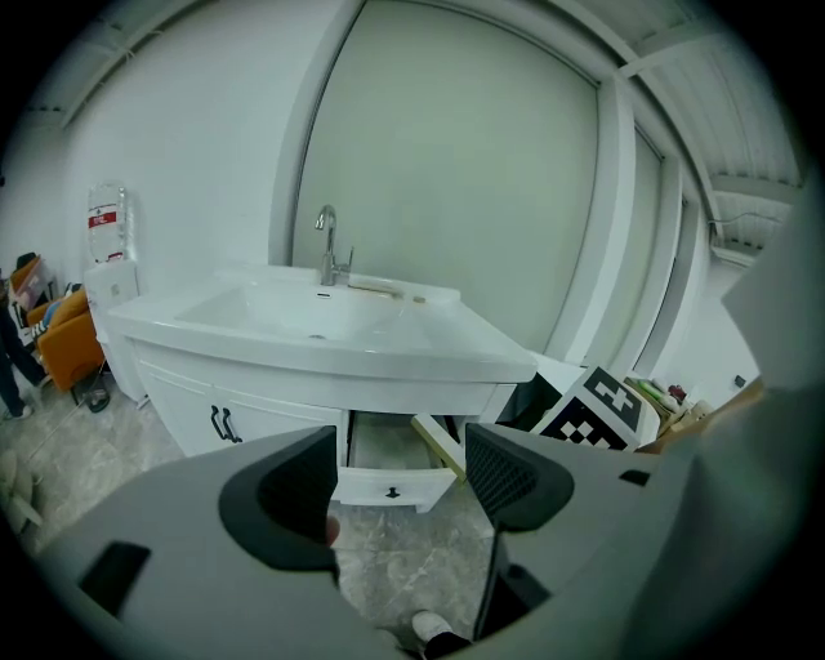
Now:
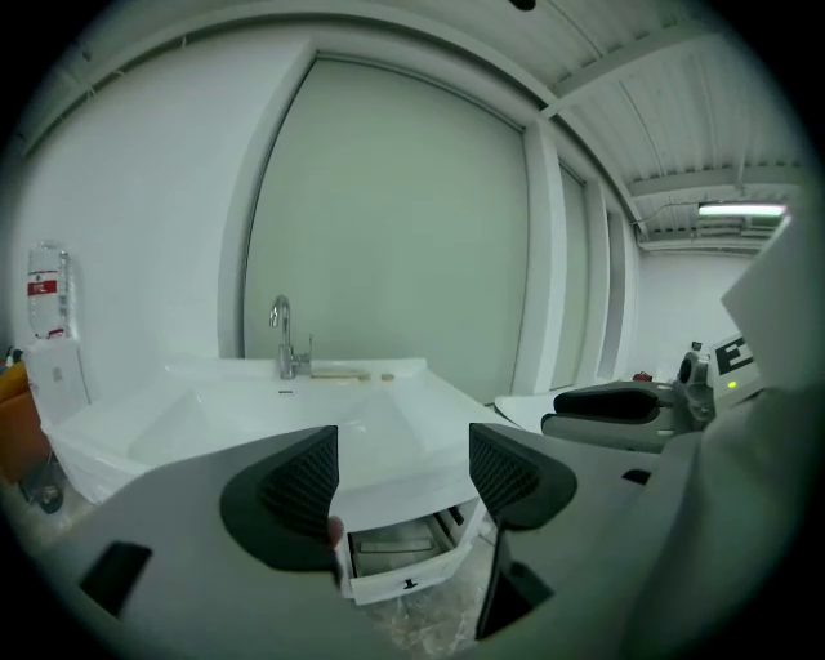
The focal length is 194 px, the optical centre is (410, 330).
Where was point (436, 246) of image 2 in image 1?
[489, 182]
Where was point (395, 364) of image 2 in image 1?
[428, 290]
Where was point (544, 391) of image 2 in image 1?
[576, 363]
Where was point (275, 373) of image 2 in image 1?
[316, 279]
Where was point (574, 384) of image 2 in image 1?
[608, 368]
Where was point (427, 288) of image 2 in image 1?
[473, 223]
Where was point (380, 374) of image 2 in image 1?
[413, 296]
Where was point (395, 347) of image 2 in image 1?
[432, 277]
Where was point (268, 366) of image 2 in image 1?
[312, 274]
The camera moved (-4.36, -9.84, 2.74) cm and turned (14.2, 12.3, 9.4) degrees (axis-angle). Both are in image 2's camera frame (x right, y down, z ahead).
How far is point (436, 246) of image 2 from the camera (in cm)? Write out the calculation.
Match in image 1: (489, 182)
Lens distortion: too large to triangulate
Estimated depth ≈ 89.2 cm
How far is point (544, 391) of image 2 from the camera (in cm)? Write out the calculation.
Match in image 1: (576, 363)
Lens distortion: too large to triangulate
Estimated depth ≈ 115.8 cm
